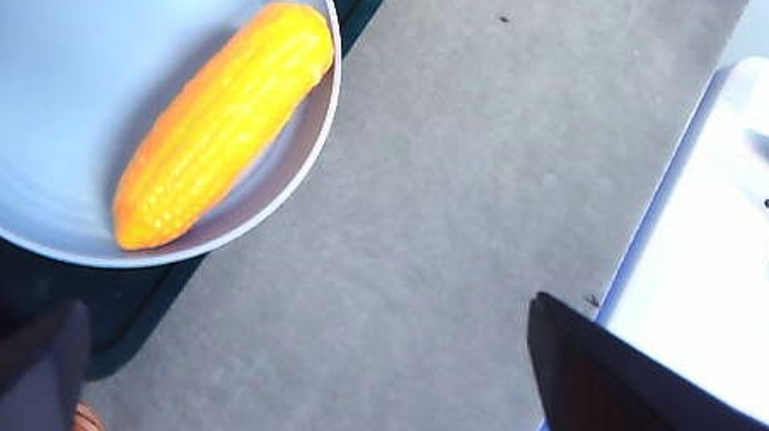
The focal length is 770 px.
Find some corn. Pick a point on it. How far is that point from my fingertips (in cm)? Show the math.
Where the fingertips would meet: pixel (317, 317), depth ~ 12.3 cm
Corn: pixel (239, 101), depth ~ 35.0 cm
Ahead = object depth - fingertip depth = 35.0 - 12.3 = 22.7 cm
Right of the fingertips ~ -3.4 cm
Down from the fingertips ~ -4.4 cm
Total distance = sqrt(ahead**2 + right**2 + down**2) = sqrt(22.7**2 + (-3.4)**2 + (-4.4)**2) = 23.4 cm
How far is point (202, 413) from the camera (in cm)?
36.3
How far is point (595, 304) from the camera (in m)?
0.425
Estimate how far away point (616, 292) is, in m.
0.430
